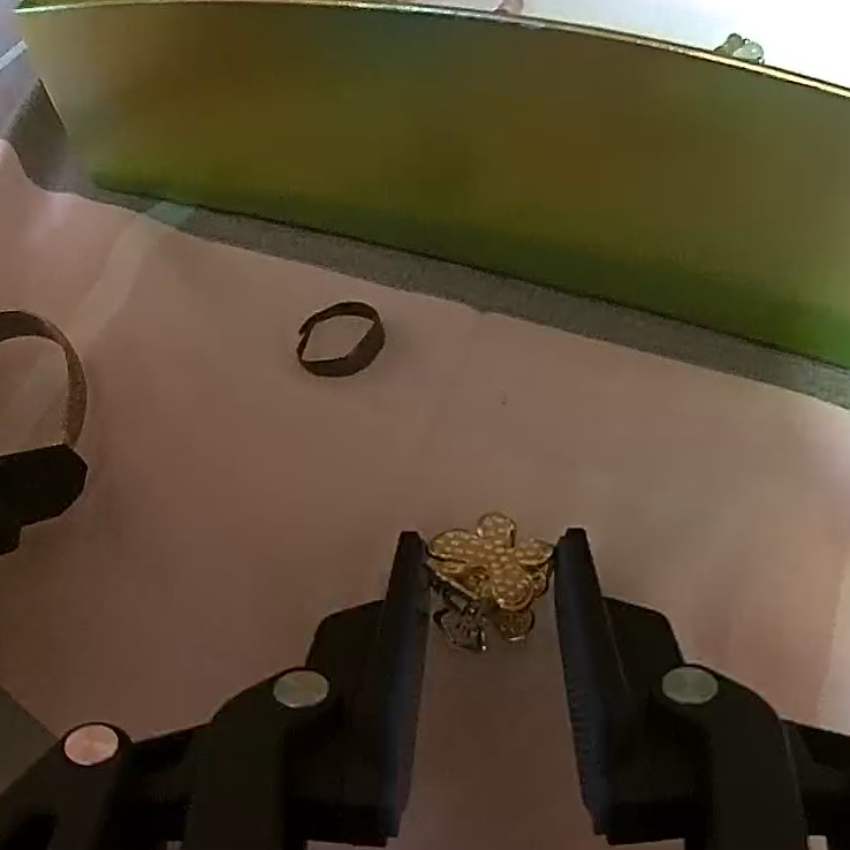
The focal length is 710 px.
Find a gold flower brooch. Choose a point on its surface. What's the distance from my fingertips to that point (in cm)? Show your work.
Where the fingertips would meet: at (501, 571), depth ≈ 12.9 cm
Gold flower brooch: at (492, 563), depth ≈ 12.2 cm
Forward = object depth - fingertip depth = 12.2 - 12.9 = -0.7 cm
Right of the fingertips ≈ -0.2 cm
Down from the fingertips ≈ -0.3 cm
Distance = √(forward² + right² + down²) = √((-0.7)² + (-0.2)² + (-0.3)²) = 0.8 cm
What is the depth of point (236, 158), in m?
0.172
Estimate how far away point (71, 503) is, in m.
0.143
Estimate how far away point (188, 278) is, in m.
0.181
